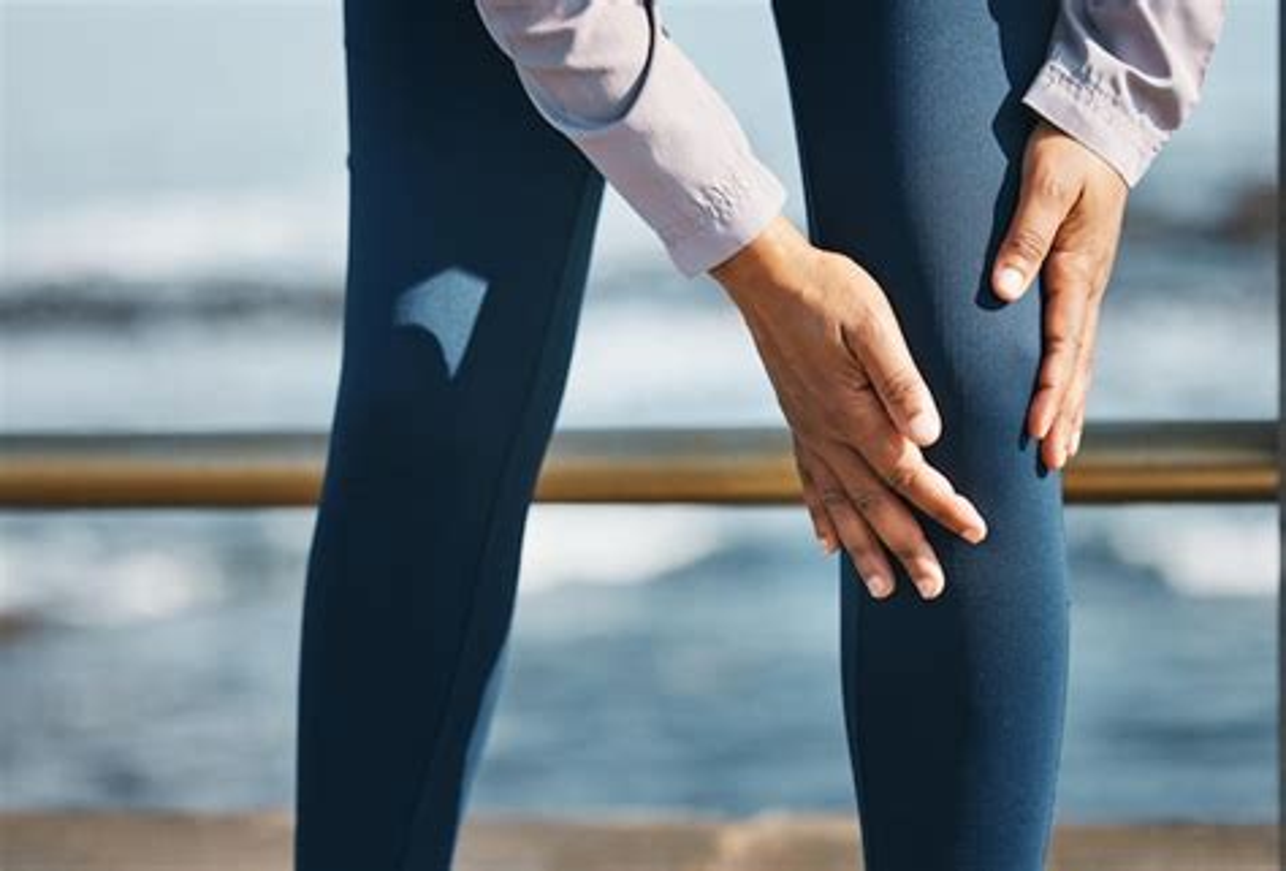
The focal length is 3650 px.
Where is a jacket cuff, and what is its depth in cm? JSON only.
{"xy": [1094, 118], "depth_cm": 190.8}
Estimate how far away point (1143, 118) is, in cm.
194.4
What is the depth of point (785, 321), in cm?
191.0
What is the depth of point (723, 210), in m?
1.893
